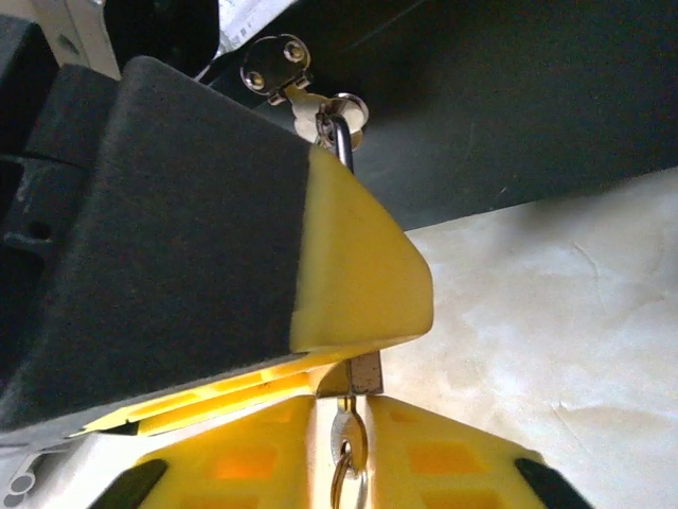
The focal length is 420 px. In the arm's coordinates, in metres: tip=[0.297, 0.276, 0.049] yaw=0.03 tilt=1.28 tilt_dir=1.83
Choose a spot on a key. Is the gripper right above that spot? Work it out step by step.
Key: at (349, 437)
Going straight down, the gripper lands at: (342, 416)
Error right in the image: about -0.006 m
Error up in the image: about 0.000 m
Image right, in the arm's axes = (cos(yaw), sin(yaw)) = (cos(0.03), sin(0.03)) = (1.000, 0.030)
Image up, in the arm's axes = (-sin(yaw), cos(yaw)) = (-0.030, 1.000)
Move = error right * image right + error up * image up = -0.006 * (1.000, 0.030) + 0.000 * (-0.030, 1.000) = (-0.006, 0.000) m
Target = tip + move = (0.297, 0.276) + (-0.006, 0.000) = (0.291, 0.276) m
Length of the move = sqrt((-0.006)^2 + 0.000^2) = 0.006 m
Lined up (within 0.02 m)? 0.006 < 0.02, so yes
